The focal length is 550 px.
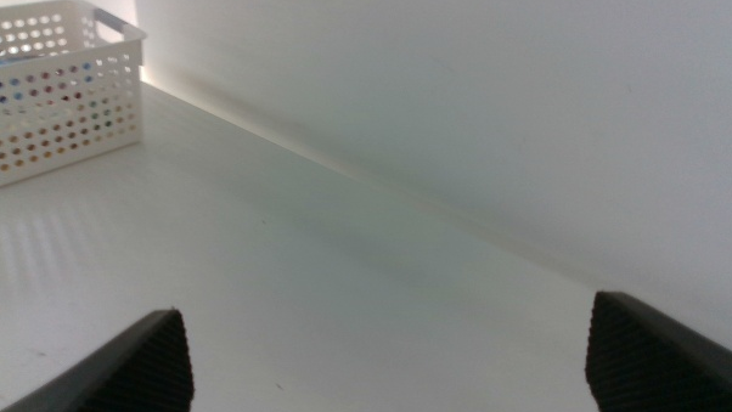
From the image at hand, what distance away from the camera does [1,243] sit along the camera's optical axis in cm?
53.6

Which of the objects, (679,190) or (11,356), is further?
(679,190)

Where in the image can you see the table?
(286, 294)

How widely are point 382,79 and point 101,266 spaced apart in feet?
1.267

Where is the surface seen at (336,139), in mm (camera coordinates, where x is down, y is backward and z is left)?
(-93, -767, 42)

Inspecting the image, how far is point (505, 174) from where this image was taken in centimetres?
66.1

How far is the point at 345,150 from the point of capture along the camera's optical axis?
767 mm

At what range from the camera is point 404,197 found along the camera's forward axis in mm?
745

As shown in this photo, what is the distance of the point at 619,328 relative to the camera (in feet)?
0.344

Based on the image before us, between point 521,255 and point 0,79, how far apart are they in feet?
2.013

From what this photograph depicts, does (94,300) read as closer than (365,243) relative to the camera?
Yes

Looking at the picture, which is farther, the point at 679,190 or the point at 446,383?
the point at 679,190

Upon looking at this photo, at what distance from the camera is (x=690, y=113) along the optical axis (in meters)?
0.536

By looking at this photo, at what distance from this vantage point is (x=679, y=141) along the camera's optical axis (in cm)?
55.1

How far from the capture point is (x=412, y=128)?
0.699 meters

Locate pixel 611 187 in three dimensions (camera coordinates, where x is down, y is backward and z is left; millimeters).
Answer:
(-20, -604, -267)

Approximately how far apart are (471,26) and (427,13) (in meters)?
0.054

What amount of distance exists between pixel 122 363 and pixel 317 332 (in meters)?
0.422
